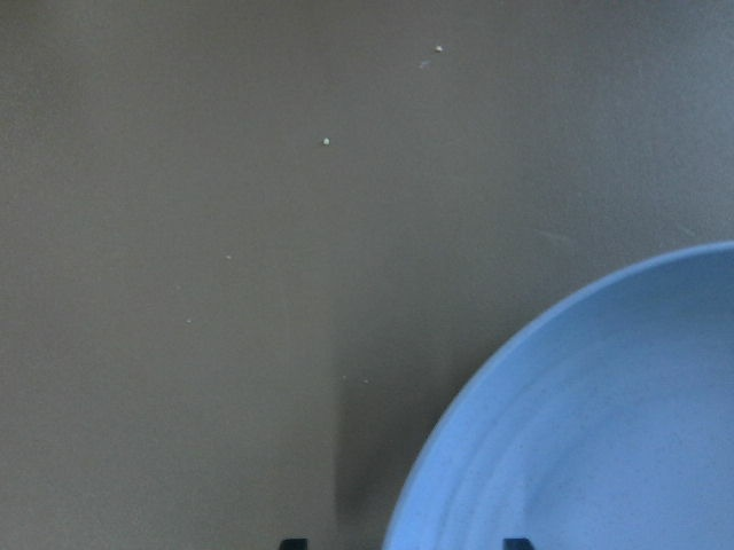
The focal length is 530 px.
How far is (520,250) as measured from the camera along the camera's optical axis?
0.179 m

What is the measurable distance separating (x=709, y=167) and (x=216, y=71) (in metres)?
0.171

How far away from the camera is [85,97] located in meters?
0.176

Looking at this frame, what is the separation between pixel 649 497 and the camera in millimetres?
173

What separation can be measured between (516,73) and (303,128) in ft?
0.247

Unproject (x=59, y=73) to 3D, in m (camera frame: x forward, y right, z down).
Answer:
(0.176, -0.102, -0.068)

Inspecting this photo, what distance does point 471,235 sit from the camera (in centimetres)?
17.9

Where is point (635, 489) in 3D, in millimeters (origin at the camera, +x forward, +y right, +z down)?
(173, 87, 69)

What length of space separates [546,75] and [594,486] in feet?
0.454

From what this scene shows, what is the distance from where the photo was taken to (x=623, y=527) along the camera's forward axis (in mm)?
172

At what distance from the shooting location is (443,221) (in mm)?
179

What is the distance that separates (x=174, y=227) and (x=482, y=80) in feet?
0.375

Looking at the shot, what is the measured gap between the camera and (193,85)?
17.8 cm

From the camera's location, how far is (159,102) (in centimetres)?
17.7

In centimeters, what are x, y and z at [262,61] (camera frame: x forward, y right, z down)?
(17.9, -3.5, -7.3)

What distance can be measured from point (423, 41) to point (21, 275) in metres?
0.154

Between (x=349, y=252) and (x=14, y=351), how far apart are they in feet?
0.367

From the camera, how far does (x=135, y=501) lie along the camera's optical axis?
0.555 feet
